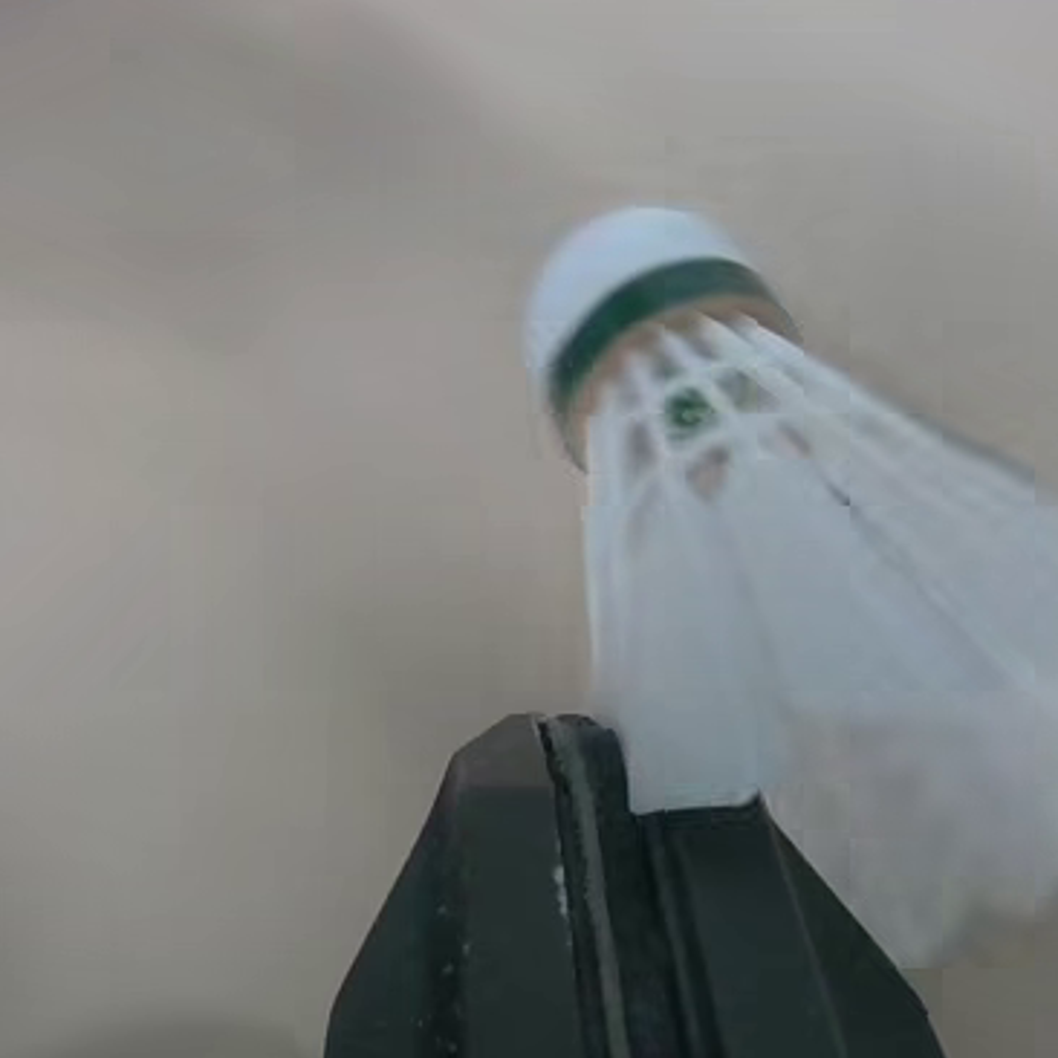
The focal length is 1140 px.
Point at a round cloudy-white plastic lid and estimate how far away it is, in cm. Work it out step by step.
Position in the image: (631, 241)
Opposite edges: (527, 322), (705, 220)
Apparent size = sqrt((705 - 527)^2 + (322 - 220)^2) = 205 px
True size ≈ 2.1 cm
Depth = focal length * true size / apparent size = 1140 * 2.1 / 205 = 11.7 cm
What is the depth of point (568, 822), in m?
0.070
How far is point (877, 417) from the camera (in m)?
0.100
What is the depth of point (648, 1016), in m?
0.060
